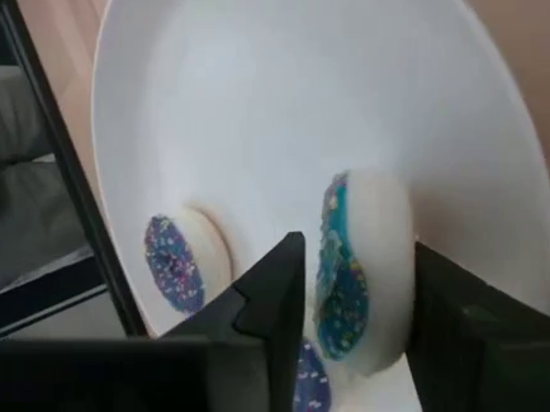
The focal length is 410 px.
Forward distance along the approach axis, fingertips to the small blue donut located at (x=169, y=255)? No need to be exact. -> The small blue donut located at (x=169, y=255) is 5 cm ahead.
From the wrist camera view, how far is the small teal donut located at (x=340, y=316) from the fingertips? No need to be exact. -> It's 2 cm.
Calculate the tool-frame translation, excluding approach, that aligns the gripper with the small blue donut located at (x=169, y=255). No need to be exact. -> The sideways and vertical offset from the gripper's axis to the small blue donut located at (x=169, y=255) is 7 cm to the left and 3 cm down.
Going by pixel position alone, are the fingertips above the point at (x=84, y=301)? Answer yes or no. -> Yes.
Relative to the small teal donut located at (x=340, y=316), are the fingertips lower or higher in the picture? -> The fingertips are higher in the picture.
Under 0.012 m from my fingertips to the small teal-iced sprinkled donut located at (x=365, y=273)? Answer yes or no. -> no
